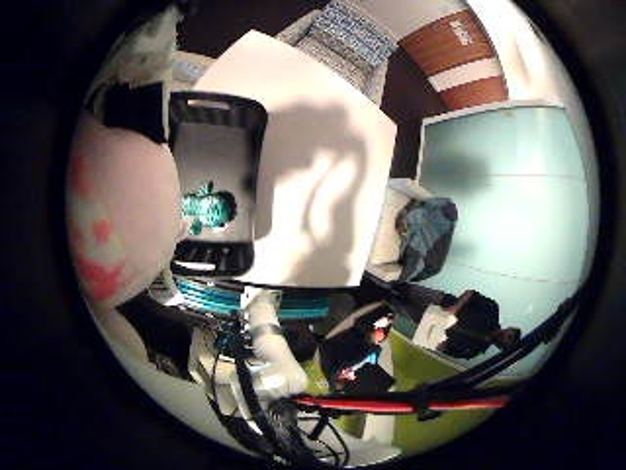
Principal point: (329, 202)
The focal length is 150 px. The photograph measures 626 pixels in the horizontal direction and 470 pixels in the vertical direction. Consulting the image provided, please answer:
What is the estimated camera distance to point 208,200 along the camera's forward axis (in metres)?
0.258

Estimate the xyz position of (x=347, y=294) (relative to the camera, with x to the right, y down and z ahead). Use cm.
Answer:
(17.0, 110.9, 149.7)

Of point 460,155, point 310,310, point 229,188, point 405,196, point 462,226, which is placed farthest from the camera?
point 460,155

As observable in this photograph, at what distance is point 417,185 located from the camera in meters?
1.115

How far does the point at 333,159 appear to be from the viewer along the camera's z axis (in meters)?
0.497

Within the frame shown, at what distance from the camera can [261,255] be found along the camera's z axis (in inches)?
14.95

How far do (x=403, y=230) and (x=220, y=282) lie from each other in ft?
4.115

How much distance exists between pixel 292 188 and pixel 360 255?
0.386 m

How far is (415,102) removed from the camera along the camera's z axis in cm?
246.5

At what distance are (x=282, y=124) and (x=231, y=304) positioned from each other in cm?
61.1

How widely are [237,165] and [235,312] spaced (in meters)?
0.490

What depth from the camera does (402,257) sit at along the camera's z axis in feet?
4.061

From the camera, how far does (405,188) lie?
1.120 meters

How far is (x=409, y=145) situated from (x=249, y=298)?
270.2 cm

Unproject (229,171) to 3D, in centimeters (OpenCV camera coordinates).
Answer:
(-26.7, -7.0, 32.9)

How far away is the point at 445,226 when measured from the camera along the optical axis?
1.129m

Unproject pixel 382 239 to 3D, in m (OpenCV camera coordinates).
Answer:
(0.399, 0.331, 1.112)

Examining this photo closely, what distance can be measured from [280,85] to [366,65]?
1.043 m

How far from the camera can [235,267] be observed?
257 millimetres

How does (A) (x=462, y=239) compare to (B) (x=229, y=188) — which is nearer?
(B) (x=229, y=188)

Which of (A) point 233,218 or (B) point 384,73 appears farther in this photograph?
(B) point 384,73

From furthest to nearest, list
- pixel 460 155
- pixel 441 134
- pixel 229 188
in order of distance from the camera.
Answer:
pixel 441 134 → pixel 460 155 → pixel 229 188
